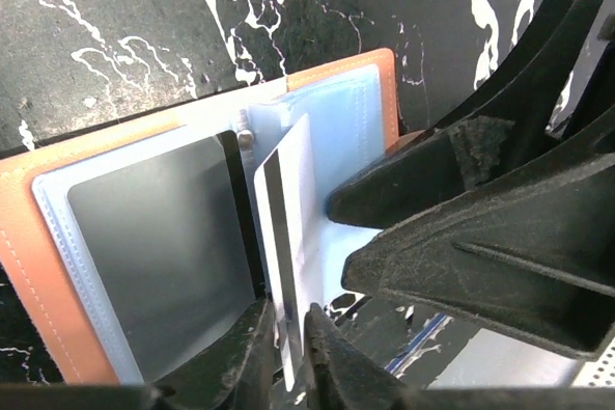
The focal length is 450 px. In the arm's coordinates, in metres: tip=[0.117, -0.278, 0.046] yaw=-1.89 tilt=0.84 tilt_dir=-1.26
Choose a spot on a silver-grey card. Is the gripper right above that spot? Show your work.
Silver-grey card: at (152, 249)
Where the gripper would land: (243, 281)
Gap right in the picture ≈ -0.033 m
Gap up in the picture ≈ 0.023 m
Picture right, in the arm's axes = (cos(yaw), sin(yaw)) = (cos(-1.89), sin(-1.89)) = (-0.314, -0.949)
Picture up, in the arm's axes = (-sin(yaw), cos(yaw)) = (0.949, -0.314)
Move = gap right * picture right + gap up * picture up = -0.033 * (-0.314, -0.949) + 0.023 * (0.949, -0.314) = (0.032, 0.024) m
Goal = tip + move = (0.117, -0.278) + (0.032, 0.024) = (0.149, -0.254) m
Distance to move = sqrt(0.032^2 + 0.024^2) = 0.040 m
Lined up (within 0.02 m)? 0.040 >= 0.02, so no
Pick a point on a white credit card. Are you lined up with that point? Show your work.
White credit card: at (289, 228)
Where the gripper would land: (243, 281)
Gap right in the picture ≈ 0.010 m
Gap up in the picture ≈ 0.022 m
Picture right, in the arm's axes = (cos(yaw), sin(yaw)) = (cos(-1.89), sin(-1.89)) = (-0.314, -0.949)
Picture up, in the arm's axes = (-sin(yaw), cos(yaw)) = (0.949, -0.314)
Move = gap right * picture right + gap up * picture up = 0.010 * (-0.314, -0.949) + 0.022 * (0.949, -0.314) = (0.018, -0.016) m
Goal = tip + move = (0.117, -0.278) + (0.018, -0.016) = (0.135, -0.294) m
Distance to move = sqrt(0.018^2 + (-0.016)^2) = 0.024 m
Lined up (within 0.02 m)? 0.024 >= 0.02, so no
